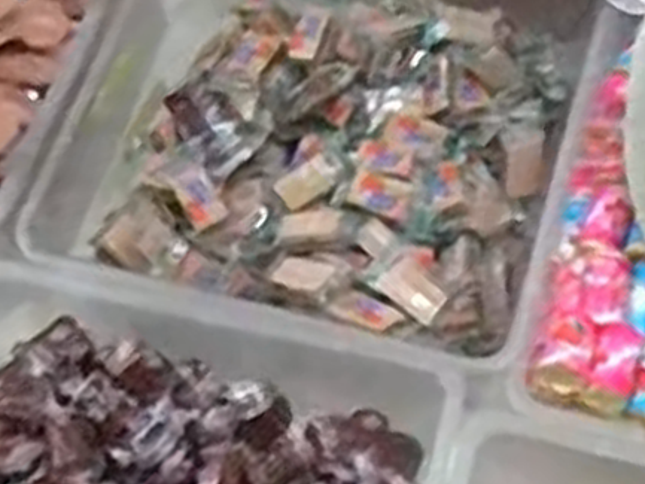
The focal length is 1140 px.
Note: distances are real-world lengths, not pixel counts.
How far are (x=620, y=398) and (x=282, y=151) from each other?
29.7 cm

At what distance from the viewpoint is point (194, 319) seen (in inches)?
26.43

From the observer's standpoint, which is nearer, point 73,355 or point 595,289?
point 595,289

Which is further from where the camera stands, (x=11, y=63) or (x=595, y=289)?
(x=11, y=63)

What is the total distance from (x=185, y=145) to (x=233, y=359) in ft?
0.475

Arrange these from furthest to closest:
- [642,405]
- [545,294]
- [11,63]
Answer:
[11,63] → [545,294] → [642,405]

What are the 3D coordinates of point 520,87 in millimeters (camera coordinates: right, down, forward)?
(132, -103, 750)

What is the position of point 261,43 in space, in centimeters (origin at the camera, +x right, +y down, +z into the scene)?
(-4.0, -13.0, 75.3)

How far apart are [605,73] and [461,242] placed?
0.446 feet

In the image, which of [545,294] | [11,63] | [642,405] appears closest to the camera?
[642,405]

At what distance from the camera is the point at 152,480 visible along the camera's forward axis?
2.258ft

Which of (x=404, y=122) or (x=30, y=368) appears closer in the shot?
(x=30, y=368)

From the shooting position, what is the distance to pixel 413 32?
2.441 feet

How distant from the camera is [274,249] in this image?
2.351 feet

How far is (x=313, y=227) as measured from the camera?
0.716 meters

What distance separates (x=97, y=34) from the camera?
2.364 feet

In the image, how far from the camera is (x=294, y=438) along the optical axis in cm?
68.8

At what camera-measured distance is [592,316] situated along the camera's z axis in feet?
1.981

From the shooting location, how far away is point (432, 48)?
29.18 inches

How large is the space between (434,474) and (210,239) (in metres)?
0.217

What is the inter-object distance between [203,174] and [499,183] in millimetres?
189

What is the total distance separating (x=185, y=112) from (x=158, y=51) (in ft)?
0.468

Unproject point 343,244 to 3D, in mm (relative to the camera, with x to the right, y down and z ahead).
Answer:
(13, 2, 709)
